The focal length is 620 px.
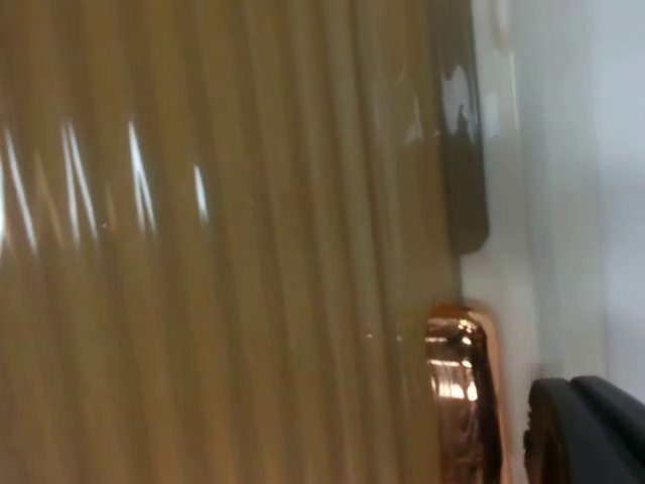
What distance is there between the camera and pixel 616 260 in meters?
0.24

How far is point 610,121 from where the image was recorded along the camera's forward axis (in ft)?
0.76

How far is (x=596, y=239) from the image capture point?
23.6 cm

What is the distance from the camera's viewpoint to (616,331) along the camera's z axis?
0.788ft

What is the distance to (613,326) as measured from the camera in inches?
9.46

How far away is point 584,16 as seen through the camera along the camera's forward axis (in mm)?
232

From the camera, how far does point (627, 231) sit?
0.767ft

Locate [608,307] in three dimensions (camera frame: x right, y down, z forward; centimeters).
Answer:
(10.8, 2.1, 24.0)

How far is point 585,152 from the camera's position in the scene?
0.758 feet

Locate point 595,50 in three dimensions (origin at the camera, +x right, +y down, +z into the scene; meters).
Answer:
(0.100, -0.075, 0.232)

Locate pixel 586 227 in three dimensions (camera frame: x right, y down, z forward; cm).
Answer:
(9.6, -1.0, 23.2)

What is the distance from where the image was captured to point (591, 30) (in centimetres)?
23.2
